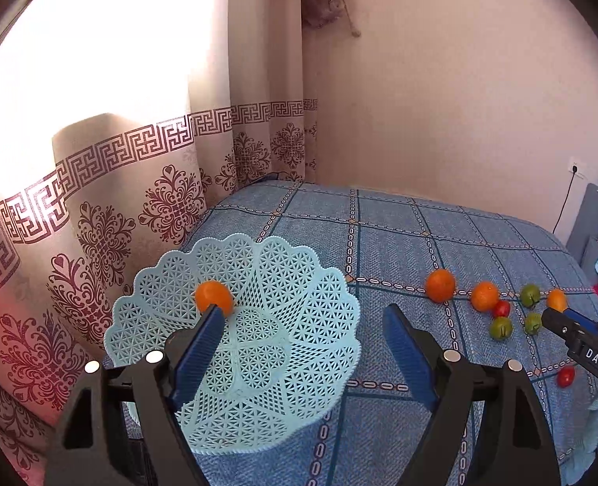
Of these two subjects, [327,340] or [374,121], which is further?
[374,121]

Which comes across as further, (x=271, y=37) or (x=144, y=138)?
(x=271, y=37)

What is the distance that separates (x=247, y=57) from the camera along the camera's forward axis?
41.2cm

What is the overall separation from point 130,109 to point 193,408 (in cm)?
37.0

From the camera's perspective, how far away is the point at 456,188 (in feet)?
3.160

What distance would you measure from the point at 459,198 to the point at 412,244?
36.03 inches

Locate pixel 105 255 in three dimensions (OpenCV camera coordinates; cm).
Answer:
(-29.1, 1.8, 27.8)

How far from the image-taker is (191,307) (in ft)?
0.769

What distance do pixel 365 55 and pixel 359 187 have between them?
63.2cm

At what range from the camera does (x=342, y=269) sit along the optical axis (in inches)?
11.59

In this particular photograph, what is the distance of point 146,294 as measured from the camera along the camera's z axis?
0.676 feet

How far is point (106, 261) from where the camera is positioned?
278 mm

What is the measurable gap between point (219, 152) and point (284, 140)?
1.054 ft

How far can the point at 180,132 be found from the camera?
30.2 cm

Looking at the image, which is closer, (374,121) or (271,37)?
(271,37)

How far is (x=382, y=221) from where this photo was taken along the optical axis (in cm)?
39.1

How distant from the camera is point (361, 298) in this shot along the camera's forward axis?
0.257 metres

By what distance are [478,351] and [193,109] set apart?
56.3cm

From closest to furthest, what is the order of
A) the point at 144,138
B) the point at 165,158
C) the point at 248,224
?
the point at 144,138
the point at 165,158
the point at 248,224

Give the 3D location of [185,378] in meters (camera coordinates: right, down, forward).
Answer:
(-0.039, 0.046, 0.067)

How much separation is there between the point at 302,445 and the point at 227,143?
1.572ft

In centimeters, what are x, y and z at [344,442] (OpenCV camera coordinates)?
(3.4, 15.0, 13.4)

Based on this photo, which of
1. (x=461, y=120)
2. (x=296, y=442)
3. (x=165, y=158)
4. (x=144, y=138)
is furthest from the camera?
(x=461, y=120)
